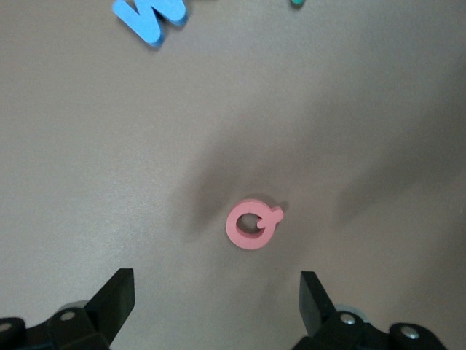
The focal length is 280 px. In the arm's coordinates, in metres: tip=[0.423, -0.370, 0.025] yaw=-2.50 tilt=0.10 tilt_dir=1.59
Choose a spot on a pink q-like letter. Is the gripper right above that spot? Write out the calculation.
Pink q-like letter: pixel (251, 224)
Going straight down, the gripper lands at: (223, 258)
Error right in the image ≈ 0.020 m
Error up in the image ≈ 0.025 m
Image right, in the arm's axes = (cos(yaw), sin(yaw)) = (cos(-2.50), sin(-2.50)) = (-0.801, -0.598)
Image up, in the arm's axes = (-sin(yaw), cos(yaw)) = (0.598, -0.801)
Move = error right × image right + error up × image up = 0.020 × (-0.801, -0.598) + 0.025 × (0.598, -0.801) = (-0.001, -0.032) m
Target = tip + move = (0.423, -0.370) + (-0.001, -0.032) = (0.422, -0.402) m
Length of the move = √((-0.001)² + (-0.032)²) = 0.032 m
Lined up (within 0.02 m)? 0.032 ≥ 0.02, so no
